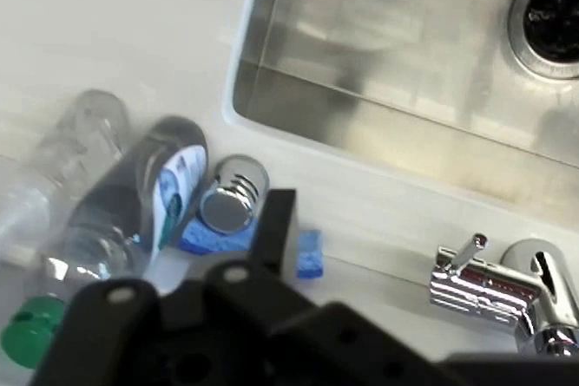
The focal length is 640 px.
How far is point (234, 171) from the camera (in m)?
0.50
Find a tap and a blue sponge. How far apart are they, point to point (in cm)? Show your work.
Tap: pixel (516, 292), depth ≈ 46.7 cm
Blue sponge: pixel (204, 243), depth ≈ 47.2 cm
Difference across the image ≈ 23.3 cm
Depth difference = 47.2 − 46.7 = 0.5 cm
Distance = √(difference across the image² + depth difference²) = √(23.3² + 0.5²) = 23.3 cm
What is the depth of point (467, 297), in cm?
46.3
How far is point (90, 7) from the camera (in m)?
0.48
